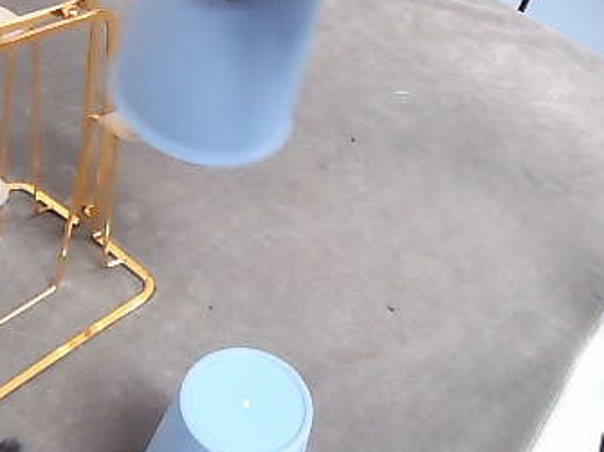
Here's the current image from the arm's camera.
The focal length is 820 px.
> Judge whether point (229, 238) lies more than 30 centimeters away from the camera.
Yes.
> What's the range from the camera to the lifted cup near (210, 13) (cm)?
31 centimeters.
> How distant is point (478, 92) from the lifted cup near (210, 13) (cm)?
56 centimeters.
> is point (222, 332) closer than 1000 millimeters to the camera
Yes.
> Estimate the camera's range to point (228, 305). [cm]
55 centimeters.
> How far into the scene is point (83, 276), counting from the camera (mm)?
530 millimeters.
